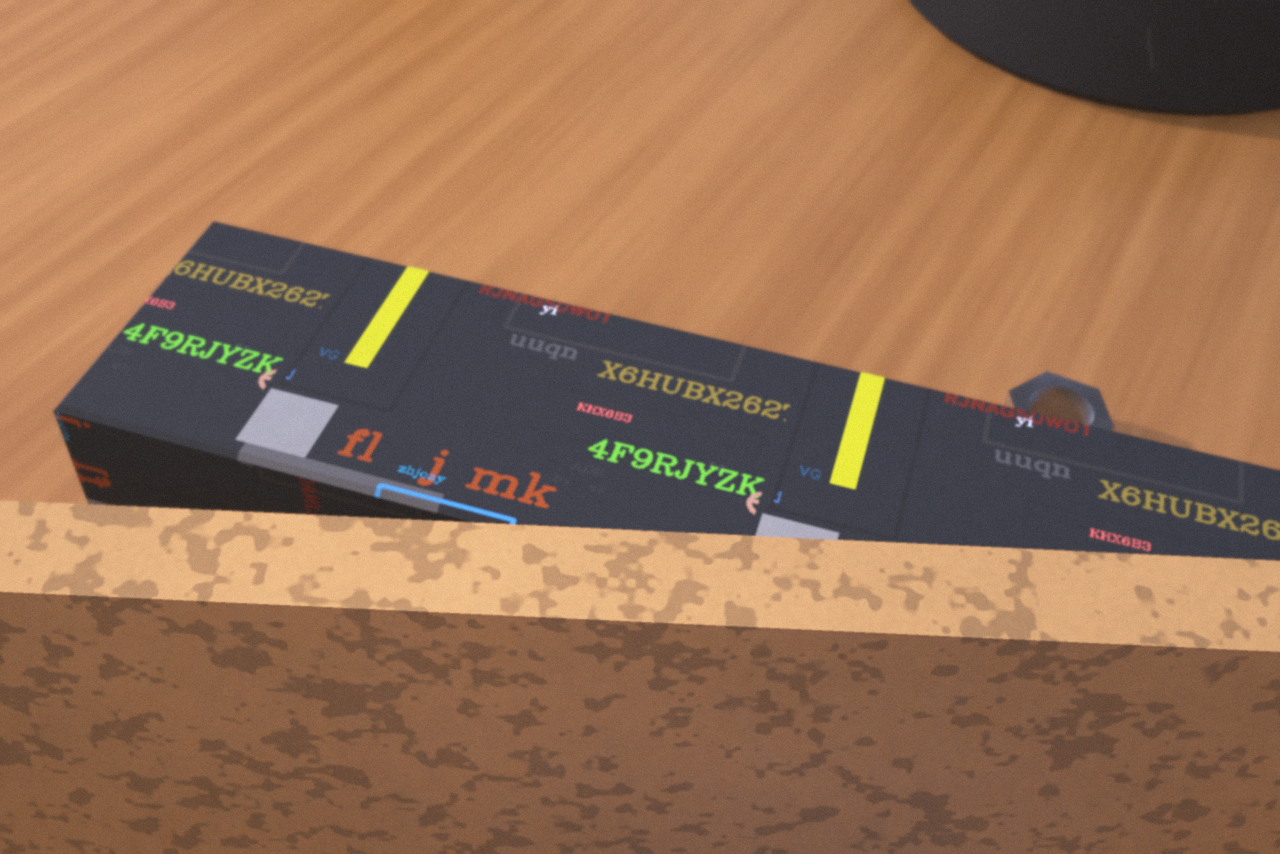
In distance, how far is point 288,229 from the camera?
27.7cm

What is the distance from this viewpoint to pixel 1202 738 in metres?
0.13

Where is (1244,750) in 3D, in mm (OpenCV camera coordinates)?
(58, 31, 136)

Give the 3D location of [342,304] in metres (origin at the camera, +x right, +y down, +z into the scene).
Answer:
(-0.044, -0.018, 0.207)

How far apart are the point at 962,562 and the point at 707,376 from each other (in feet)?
0.25

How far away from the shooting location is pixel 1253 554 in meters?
0.18

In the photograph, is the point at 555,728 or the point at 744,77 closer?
the point at 555,728

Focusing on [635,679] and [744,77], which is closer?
[635,679]

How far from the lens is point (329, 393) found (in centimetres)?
19.4

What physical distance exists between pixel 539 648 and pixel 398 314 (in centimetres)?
9.1

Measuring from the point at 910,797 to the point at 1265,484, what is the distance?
0.256 feet

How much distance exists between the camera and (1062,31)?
308mm

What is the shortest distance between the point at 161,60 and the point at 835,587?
24.8cm

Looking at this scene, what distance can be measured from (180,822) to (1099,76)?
250 millimetres

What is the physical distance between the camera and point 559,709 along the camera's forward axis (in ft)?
0.44

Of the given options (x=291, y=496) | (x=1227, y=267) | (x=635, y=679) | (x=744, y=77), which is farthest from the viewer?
(x=744, y=77)

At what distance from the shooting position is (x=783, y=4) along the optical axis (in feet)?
1.13

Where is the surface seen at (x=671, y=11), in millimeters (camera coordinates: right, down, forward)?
(8, -101, 340)

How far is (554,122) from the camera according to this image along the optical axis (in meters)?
0.31

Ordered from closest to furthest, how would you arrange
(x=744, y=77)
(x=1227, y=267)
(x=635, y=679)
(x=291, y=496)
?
(x=635, y=679), (x=291, y=496), (x=1227, y=267), (x=744, y=77)

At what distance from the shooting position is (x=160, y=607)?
0.12m

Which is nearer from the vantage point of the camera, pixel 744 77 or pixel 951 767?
pixel 951 767

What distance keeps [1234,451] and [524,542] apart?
6.43 inches
